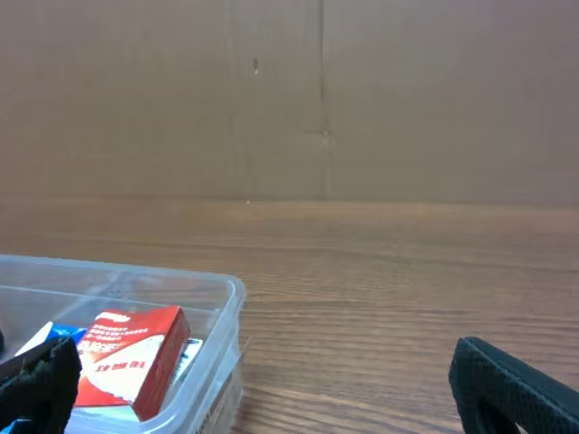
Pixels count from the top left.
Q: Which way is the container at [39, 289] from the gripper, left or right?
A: Left
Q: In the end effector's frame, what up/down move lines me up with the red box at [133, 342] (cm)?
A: 12 cm down
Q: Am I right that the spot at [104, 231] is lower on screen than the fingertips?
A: No
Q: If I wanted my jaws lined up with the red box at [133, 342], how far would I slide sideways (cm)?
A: 9 cm left
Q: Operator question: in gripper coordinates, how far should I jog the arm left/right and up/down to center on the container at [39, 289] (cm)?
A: 21 cm left; 14 cm down
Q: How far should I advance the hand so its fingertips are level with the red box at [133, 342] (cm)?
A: 14 cm
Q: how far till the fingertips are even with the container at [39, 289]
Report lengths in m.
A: 0.23 m
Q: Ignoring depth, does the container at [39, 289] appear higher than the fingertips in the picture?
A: Yes
